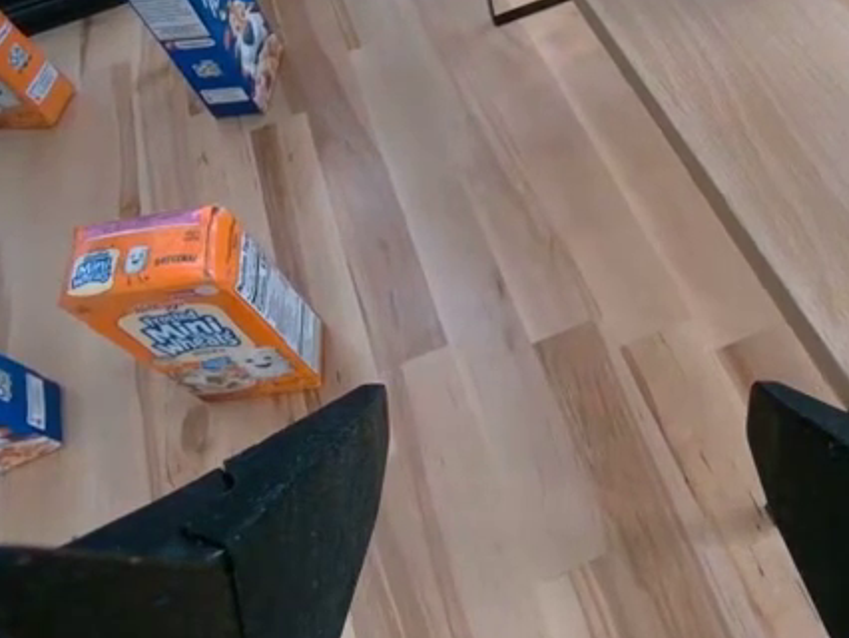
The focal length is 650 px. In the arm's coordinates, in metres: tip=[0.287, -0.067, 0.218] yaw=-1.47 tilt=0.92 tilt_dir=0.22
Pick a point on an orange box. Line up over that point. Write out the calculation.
Orange box: pixel (194, 308)
Where the gripper would land: (610, 590)
Error right in the image ~ -0.175 m
Error up in the image ~ 0.105 m
Image right, in the arm's axes = (cos(yaw), sin(yaw)) = (cos(-1.47), sin(-1.47)) = (0.101, -0.995)
Image up, in the arm's axes = (-sin(yaw), cos(yaw)) = (0.995, 0.101)
Move = error right * image right + error up * image up = -0.175 * (0.101, -0.995) + 0.105 * (0.995, 0.101) = (0.087, 0.185) m
New position = tip + move = (0.287, -0.067) + (0.087, 0.185) = (0.374, 0.118) m
Length of the move = sqrt(0.087**2 + 0.185**2) = 0.204 m
Lined up to begin with (within 0.02 m)? 0.204 >= 0.02, so no
